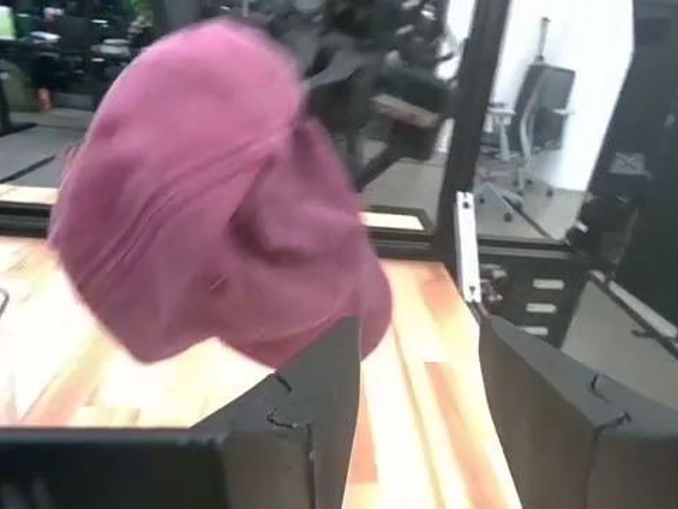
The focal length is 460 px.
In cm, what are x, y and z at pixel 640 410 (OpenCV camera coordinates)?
(4.1, 2.1, 5.9)

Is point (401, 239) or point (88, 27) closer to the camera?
point (401, 239)

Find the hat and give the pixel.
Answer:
(209,269)

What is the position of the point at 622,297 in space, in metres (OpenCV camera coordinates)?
(1.636, 0.249, 2.486)

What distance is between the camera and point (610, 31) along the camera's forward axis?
122.97 inches

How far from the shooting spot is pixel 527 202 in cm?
351.5

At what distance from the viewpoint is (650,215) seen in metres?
2.374

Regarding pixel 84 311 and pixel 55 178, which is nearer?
pixel 84 311

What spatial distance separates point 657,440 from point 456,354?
0.436m

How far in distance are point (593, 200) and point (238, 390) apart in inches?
22.69

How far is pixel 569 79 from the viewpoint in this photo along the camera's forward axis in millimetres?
3504

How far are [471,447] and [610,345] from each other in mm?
2070

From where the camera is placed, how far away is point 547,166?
12.486ft

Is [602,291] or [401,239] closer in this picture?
[401,239]

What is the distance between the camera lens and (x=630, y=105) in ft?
8.371

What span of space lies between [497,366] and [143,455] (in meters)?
0.072

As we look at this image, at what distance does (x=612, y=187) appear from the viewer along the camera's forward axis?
62.6 centimetres

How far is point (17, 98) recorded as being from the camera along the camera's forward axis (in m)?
4.624
